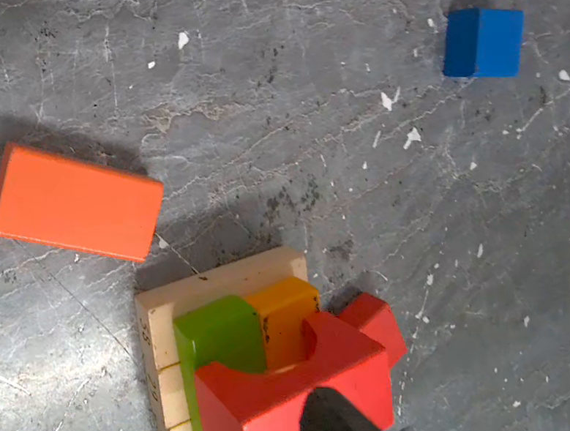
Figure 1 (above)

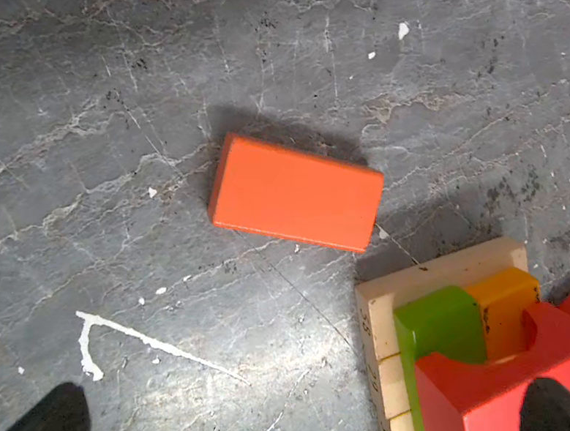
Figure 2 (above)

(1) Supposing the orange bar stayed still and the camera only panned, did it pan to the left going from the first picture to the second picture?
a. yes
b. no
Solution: a
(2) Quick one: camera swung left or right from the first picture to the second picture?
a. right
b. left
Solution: b
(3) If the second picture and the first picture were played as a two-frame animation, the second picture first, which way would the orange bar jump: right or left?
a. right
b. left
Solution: b
